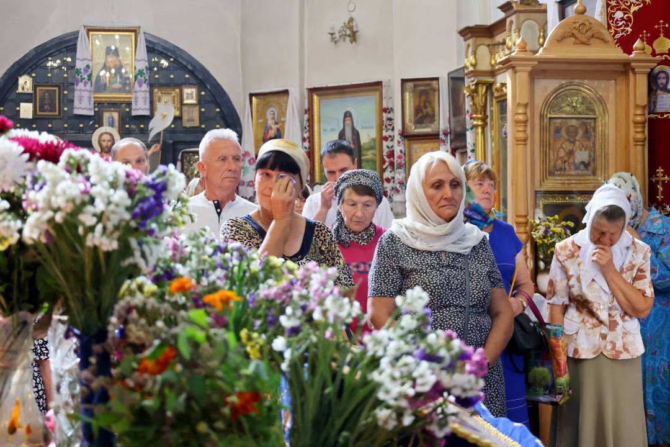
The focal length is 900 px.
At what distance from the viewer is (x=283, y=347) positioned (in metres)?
1.34

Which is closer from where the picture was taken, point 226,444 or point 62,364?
point 226,444

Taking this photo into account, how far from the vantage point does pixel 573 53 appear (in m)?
6.07

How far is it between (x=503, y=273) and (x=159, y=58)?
11.4 m

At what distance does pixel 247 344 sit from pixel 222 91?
13.6 m

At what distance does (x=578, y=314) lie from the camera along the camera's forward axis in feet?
15.3

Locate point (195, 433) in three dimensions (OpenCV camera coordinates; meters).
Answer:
(-0.20, 0.30, 1.27)

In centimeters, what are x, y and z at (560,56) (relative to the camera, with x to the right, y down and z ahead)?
(151, -112, 601)

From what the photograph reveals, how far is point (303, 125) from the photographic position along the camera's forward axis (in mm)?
13727

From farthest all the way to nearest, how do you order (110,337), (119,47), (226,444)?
(119,47) → (110,337) → (226,444)

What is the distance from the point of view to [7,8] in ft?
47.0

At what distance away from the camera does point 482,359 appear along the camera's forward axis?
4.54 feet

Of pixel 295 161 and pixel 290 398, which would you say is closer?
pixel 290 398

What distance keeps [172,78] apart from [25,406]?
13.5m

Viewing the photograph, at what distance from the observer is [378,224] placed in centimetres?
526

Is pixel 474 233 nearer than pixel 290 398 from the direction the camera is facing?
No

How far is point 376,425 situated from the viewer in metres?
1.38

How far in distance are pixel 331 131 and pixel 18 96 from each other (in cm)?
512

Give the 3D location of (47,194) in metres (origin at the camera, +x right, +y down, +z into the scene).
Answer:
(-0.44, -0.04, 1.36)

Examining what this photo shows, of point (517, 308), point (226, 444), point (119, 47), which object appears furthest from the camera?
point (119, 47)

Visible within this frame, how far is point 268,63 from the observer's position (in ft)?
47.3

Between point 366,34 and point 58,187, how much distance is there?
1246 cm

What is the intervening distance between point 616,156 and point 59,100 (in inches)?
413
